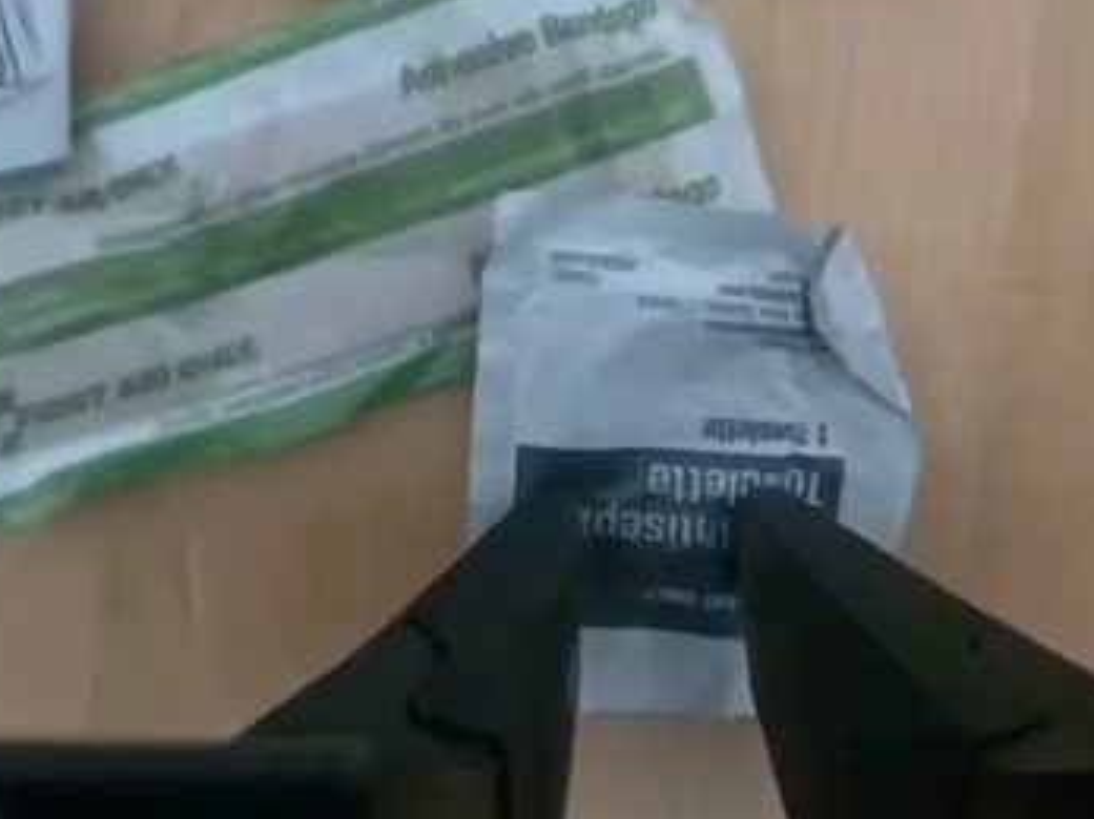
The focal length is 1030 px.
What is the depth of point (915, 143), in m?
0.115
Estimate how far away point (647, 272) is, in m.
0.104
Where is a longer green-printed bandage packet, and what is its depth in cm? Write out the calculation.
Position in the image: (275, 228)
Edges: (244, 44), (386, 395)
Span in the image = sqrt((386 - 244)^2 + (395 - 44)^2) = 379 px
Actual span: about 3.7 cm
Depth = focal length * actual span / span in the image = 1030 * 3.7 / 379 = 10.1 cm
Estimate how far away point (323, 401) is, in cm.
10.4
